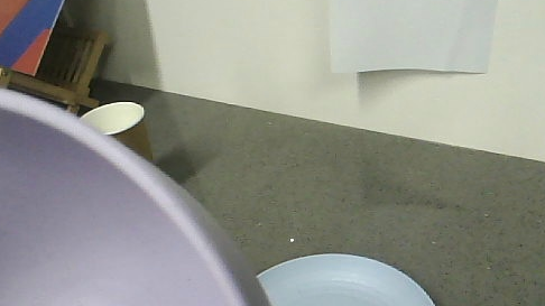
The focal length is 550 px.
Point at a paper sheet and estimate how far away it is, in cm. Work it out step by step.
Location: (435, 27)
Edges: (330, 28), (492, 28)
Size in the image = 492 − 330 = 162 px
Physical size ≈ 20.3 cm
Distance from the camera = focal length × physical size / size in the image = 550 × 20.3 / 162 = 68.9 cm
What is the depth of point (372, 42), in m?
0.741
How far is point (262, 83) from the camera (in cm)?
94.7
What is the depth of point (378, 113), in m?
0.855
